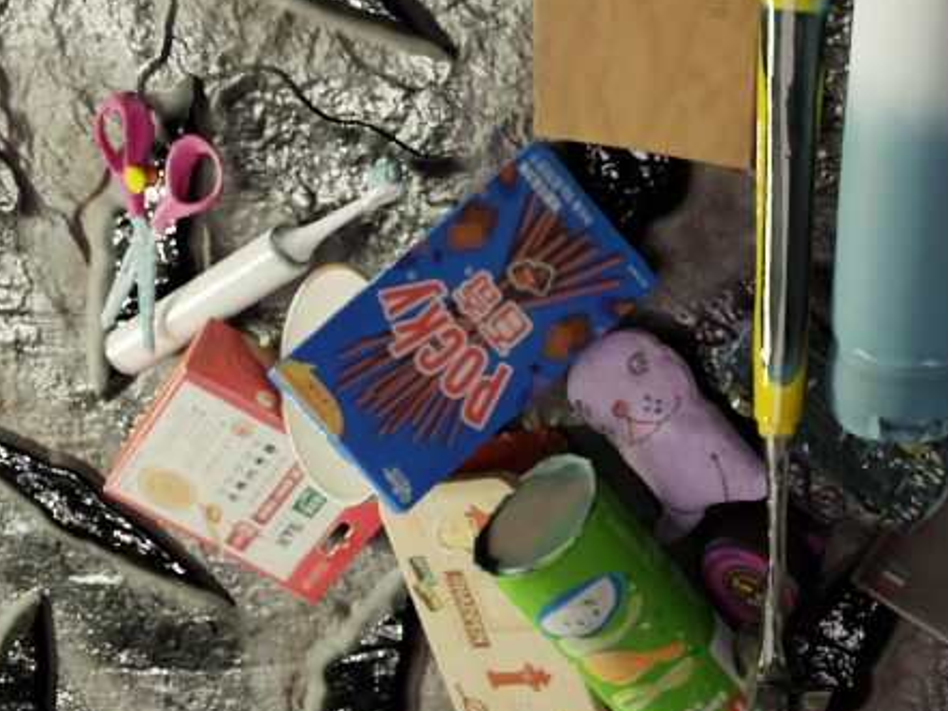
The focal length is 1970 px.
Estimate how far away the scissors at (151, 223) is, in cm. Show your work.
Opposite edges: (141, 97), (149, 354)
True span across the view ≈ 12.7 cm
Span in the image = sqrt((149 - 141)^2 + (354 - 97)^2) = 257 px
Depth = focal length * true span / span in the image = 1970 * 12.7 / 257 = 97.4 cm
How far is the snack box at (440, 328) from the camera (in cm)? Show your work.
Opposite edges: (332, 442), (603, 210)
True span across the view ≈ 15.6 cm
Span in the image = sqrt((603 - 332)^2 + (442 - 210)^2) = 357 px
Depth = focal length * true span / span in the image = 1970 * 15.6 / 357 = 86.1 cm
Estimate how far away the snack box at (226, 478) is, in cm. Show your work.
Opposite edges: (156, 391), (378, 534)
True span across the view ≈ 13.5 cm
Span in the image = sqrt((378 - 156)^2 + (534 - 391)^2) = 264 px
Depth = focal length * true span / span in the image = 1970 * 13.5 / 264 = 100.7 cm
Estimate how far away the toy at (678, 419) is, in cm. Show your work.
Opposite edges: (610, 332), (728, 503)
True span across the view ≈ 9.7 cm
Span in the image = sqrt((728 - 610)^2 + (503 - 332)^2) = 208 px
Depth = focal length * true span / span in the image = 1970 * 9.7 / 208 = 91.9 cm
